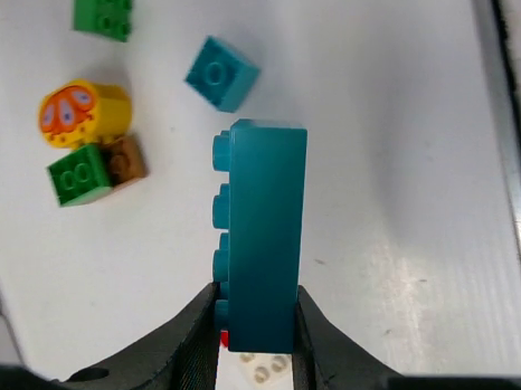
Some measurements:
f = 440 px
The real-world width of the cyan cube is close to 3.6 cm.
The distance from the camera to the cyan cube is 26.0 cm.
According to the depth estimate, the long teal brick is 11.3 cm from the camera.
